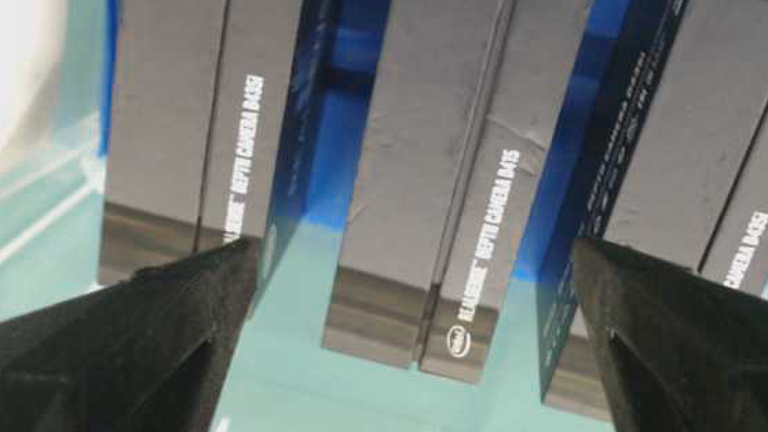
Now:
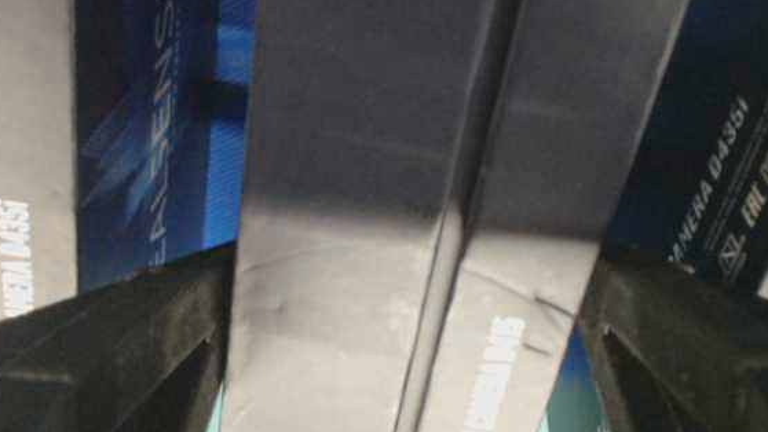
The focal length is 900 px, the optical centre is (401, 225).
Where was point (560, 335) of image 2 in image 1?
[539, 163]
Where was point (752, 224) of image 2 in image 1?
[641, 107]
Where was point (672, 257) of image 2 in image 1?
[607, 151]
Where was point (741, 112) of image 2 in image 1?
[641, 58]
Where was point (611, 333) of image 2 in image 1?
on the gripper
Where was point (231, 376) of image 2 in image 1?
[356, 188]
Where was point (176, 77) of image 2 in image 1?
[321, 45]
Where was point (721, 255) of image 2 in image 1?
[628, 130]
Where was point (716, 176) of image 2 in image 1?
[629, 96]
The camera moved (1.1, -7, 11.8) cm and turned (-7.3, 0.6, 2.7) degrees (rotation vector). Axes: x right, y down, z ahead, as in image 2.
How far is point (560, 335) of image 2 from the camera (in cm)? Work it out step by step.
Match in image 1: (539, 163)
Lens distortion: small
Without the rotation = (539, 163) rotated by (7.3, -0.6, -2.7) degrees = (526, 40)
Parallax in y = 40 - 335 = -295 px
Pixels from centre = 40 - 225 = -185 px
Depth = (focal length × move down - pixels from centre × move ahead) / parallax = (900 × (-7) - (-185) × 11.8) / (-295) = (-6300 - (-2183)) / (-295) = -4117 / (-295) = 14.0 cm
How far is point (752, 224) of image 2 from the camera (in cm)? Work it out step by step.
Match in image 1: (641, 107)
Lens distortion: small
Without the rotation = (641, 107) rotated by (7.3, -0.6, -2.7) degrees = (628, -23)
Parallax in y = -23 - 224 = -247 px
Pixels from centre = -23 - 225 = -248 px
Depth = (focal length × move down - pixels from centre × move ahead) / parallax = (900 × (-7) - (-248) × 11.8) / (-247) = (-6300 - (-2926.4)) / (-247) = -3373.6 / (-247) = 13.7 cm
